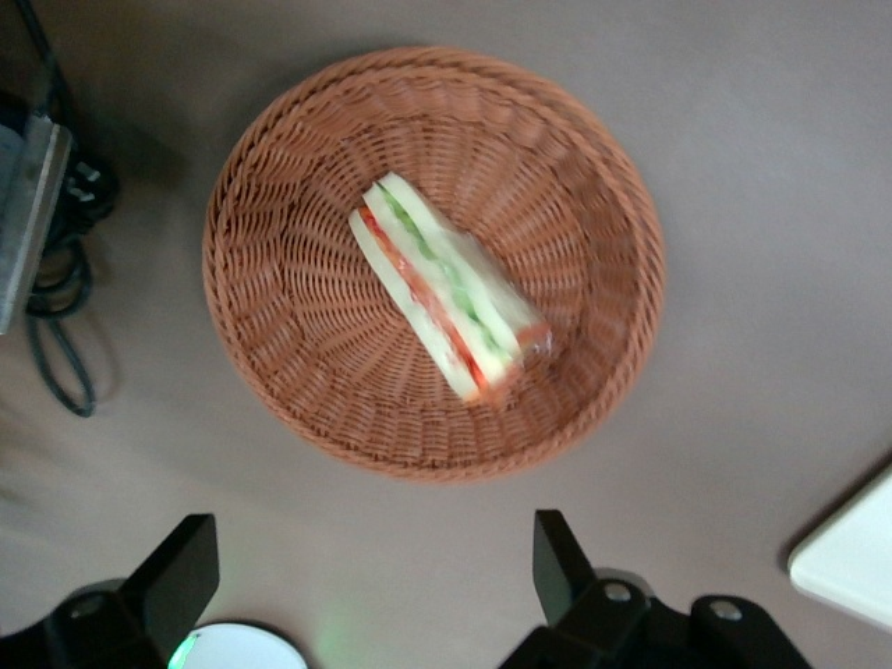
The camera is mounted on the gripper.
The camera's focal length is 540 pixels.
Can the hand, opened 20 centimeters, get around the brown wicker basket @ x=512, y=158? no
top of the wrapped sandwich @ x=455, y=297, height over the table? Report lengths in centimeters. Its top is 13.5 centimeters up.
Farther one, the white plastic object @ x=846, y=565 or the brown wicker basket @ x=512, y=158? The white plastic object, by depth.
